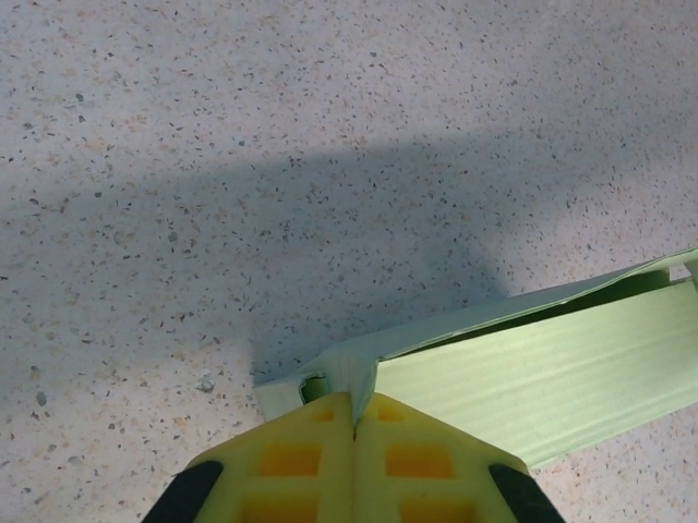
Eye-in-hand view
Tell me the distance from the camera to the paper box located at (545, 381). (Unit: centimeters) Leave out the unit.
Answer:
12.7
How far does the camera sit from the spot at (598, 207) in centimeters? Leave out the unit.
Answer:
29.8
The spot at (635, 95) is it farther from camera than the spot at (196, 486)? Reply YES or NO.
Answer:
YES
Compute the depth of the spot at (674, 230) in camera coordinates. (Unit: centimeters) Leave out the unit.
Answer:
31.7
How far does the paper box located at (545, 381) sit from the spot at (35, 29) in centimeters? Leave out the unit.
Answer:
27.6
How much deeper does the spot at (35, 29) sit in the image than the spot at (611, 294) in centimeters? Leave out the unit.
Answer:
5.5
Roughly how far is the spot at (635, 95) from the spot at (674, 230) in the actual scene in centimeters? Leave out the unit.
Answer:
11.8
